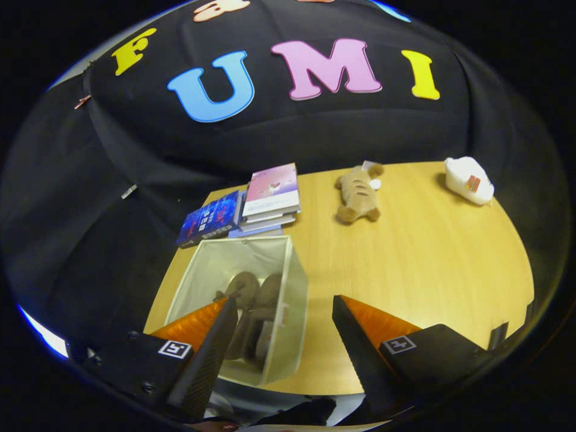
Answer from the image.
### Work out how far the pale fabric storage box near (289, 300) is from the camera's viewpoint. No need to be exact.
27 cm

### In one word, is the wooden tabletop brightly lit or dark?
Bright

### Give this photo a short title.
Gripper above a tabletop bin

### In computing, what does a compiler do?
Translates source code into machine code

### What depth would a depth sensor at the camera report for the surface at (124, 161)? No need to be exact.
69 cm

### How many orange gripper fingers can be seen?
There are two orange gripper fingers.

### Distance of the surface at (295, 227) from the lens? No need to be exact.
57 cm

